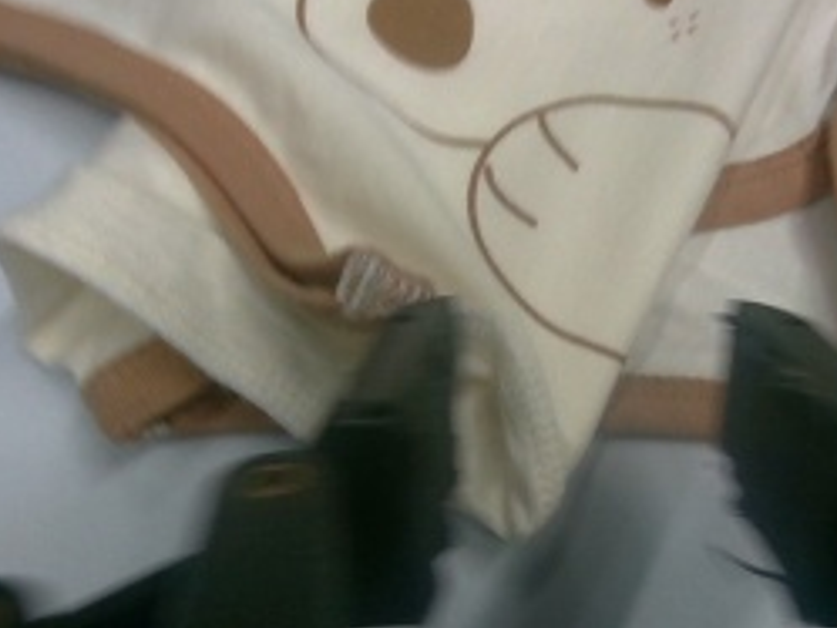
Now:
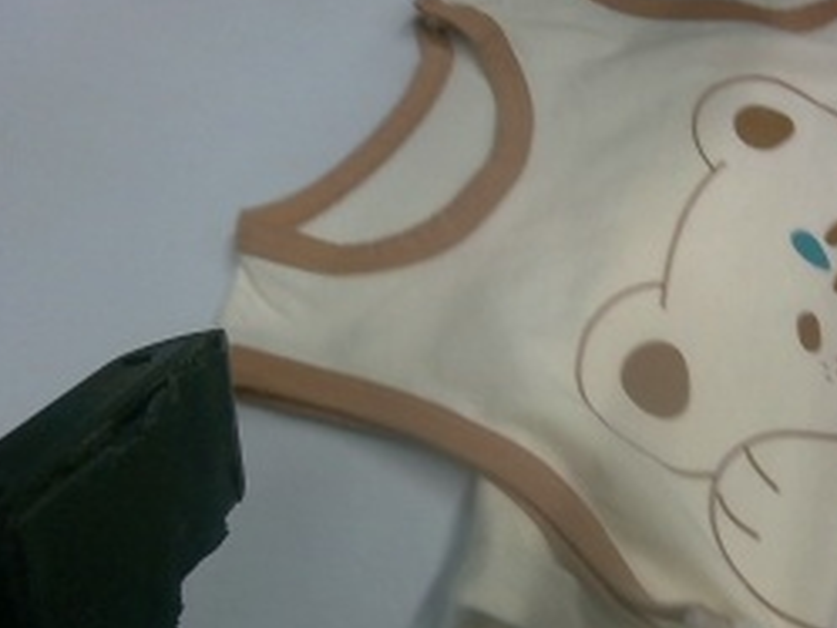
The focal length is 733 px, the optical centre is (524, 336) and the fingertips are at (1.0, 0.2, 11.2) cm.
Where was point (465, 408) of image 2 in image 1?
[127, 30]
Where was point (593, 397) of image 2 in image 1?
[318, 30]
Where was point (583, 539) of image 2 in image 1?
[243, 185]
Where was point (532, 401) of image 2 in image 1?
[222, 21]
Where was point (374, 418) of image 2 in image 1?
out of view
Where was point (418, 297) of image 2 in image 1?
out of view
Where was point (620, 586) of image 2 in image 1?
[275, 242]
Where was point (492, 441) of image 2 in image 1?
[151, 68]
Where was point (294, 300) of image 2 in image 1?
out of view
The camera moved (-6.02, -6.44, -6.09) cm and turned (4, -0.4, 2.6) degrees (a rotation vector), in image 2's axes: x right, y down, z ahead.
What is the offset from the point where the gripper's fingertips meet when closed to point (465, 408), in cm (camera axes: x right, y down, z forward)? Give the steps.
In image 1: (127, 30)
Lens distortion: small
Without the rotation = (127, 30) rotated by (-4, 0.4, -2.6) degrees = (132, 107)
Shift in x = 132 - 465 = -333 px
Pixels from centre = 132 - 524 = -392 px
Depth = (focal length * move right - pixels from centre * move ahead) / shift = (733 * (-6.02) - (-392) * (-6.09)) / (-333) = (-4412.66 - 2387.28) / (-333) = -6799.94 / (-333) = 20.4 cm
Right of the camera = (x - centre x) * depth / focal length = (465 - 524) * 20.4 / 733 = -1.6 cm
Down from the camera = (y - centre y) * depth / focal length = (408 - 336) * 20.4 / 733 = 2.0 cm
From the fingertips = (right, down, depth) - fingertips = (-1.6, 2.0, 20.4) - (1.0, 0.2, 11.2) = (-2.6, 1.8, 9.2) cm
Is that point where the fingertips would close? no
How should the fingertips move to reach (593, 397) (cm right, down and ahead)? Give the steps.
In image 1: (318, 30)
Lens distortion: small
Without the rotation = (318, 30) rotated by (-4, 0.4, -2.6) degrees = (317, 98)
Shift in y = 98 - 397 = -299 px
Pixels from centre = 98 - 336 = -238 px
Depth = (focal length * move down - pixels from centre * move ahead) / shift = (733 * (-6.44) - (-238) * (-6.09)) / (-299) = (-4720.52 - 1449.42) / (-299) = -6169.94 / (-299) = 20.6 cm
Right of the camera = (x - centre x) * depth / focal length = (593 - 524) * 20.6 / 733 = 1.9 cm
Down from the camera = (y - centre y) * depth / focal length = (397 - 336) * 20.6 / 733 = 1.7 cm
From the fingertips = (right, down, depth) - fingertips = (1.9, 1.7, 20.6) - (1.0, 0.2, 11.2) = (0.9, 1.5, 9.4) cm
Is that point where the fingertips would close? no
